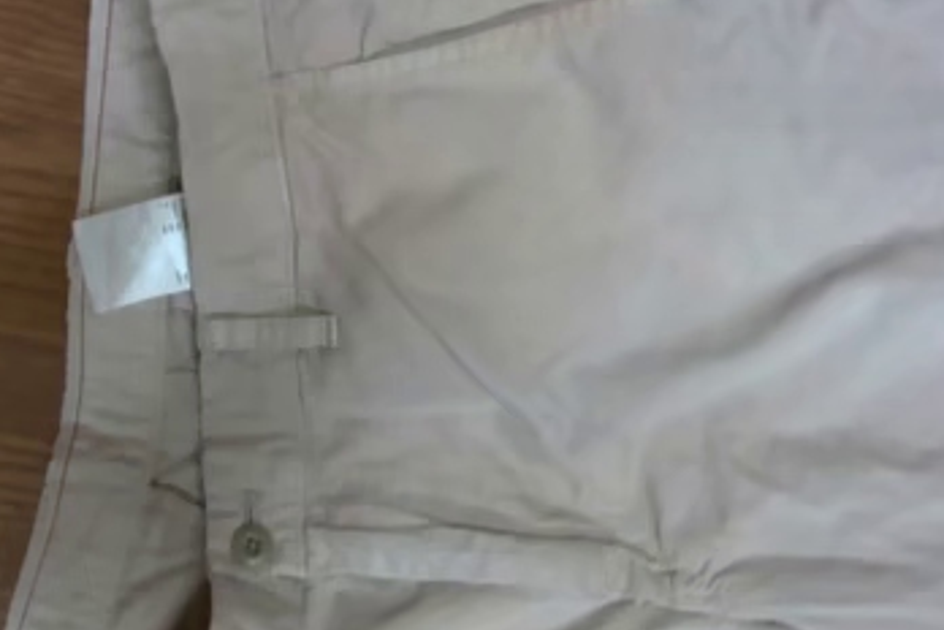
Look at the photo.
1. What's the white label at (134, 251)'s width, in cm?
around 4.3 centimetres
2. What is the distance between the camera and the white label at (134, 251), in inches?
around 13.7 inches
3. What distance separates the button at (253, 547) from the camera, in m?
around 0.368 metres
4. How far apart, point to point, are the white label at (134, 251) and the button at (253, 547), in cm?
around 13.0 centimetres
